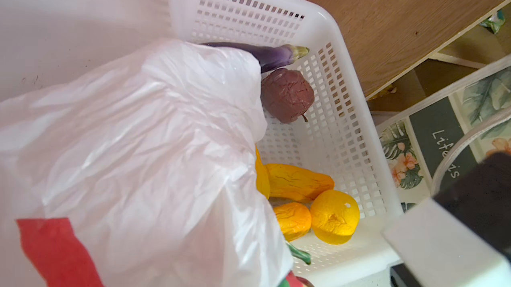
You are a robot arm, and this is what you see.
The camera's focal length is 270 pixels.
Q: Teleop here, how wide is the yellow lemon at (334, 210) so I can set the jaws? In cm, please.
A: 5.7cm
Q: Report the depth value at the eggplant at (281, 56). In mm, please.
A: 412mm
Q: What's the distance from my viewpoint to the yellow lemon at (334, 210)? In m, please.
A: 0.329m
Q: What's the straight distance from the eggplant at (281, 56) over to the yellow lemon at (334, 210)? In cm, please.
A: 22.9cm
